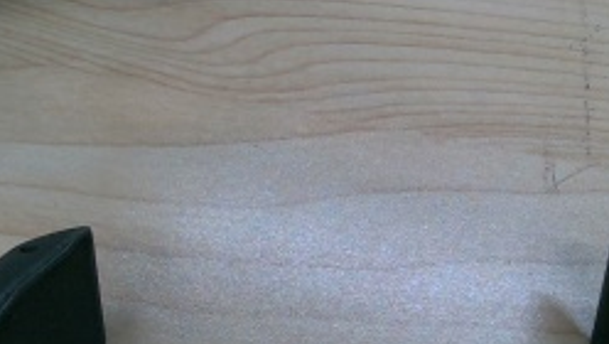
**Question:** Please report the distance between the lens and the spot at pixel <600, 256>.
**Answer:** 0.122 m

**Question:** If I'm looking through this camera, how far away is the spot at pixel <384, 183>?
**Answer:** 0.133 m

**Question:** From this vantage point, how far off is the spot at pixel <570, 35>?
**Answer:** 0.155 m

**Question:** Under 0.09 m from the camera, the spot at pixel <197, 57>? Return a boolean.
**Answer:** false

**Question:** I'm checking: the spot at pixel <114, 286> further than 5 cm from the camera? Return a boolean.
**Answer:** true

